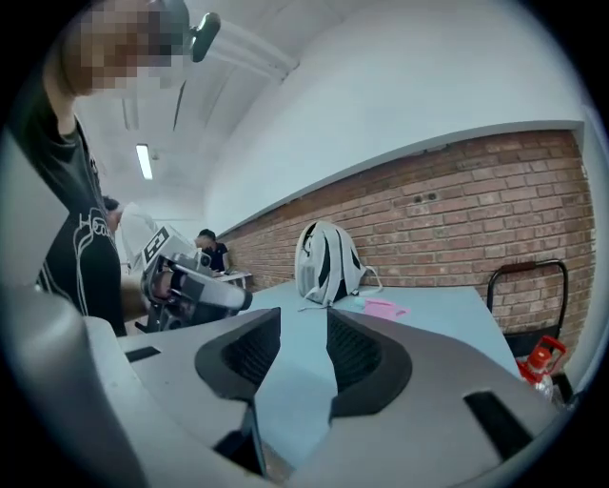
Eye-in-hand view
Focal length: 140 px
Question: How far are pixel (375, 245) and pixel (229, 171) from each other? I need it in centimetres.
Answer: 228.3

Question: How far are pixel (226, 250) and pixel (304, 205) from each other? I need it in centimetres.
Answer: 207.8

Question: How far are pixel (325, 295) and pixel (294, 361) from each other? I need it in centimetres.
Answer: 32.3

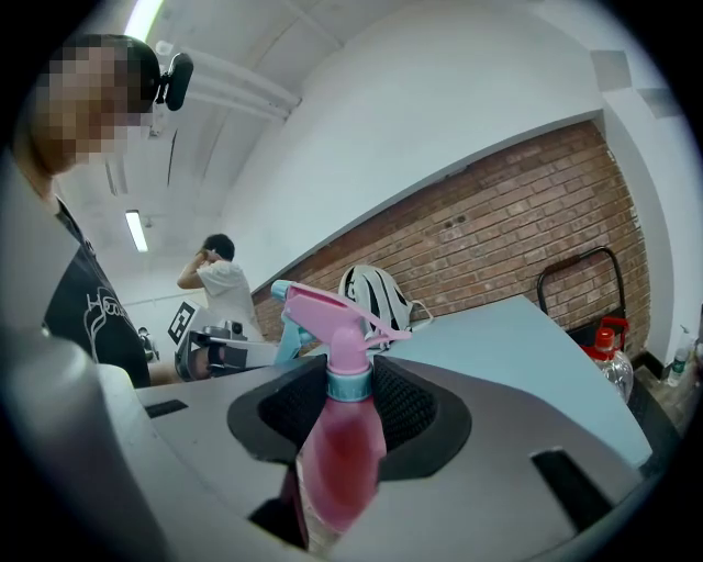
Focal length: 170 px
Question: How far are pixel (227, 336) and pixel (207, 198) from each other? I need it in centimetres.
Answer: 310.9

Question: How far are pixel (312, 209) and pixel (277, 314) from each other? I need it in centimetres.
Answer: 133.4

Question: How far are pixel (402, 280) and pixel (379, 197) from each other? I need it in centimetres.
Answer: 48.6

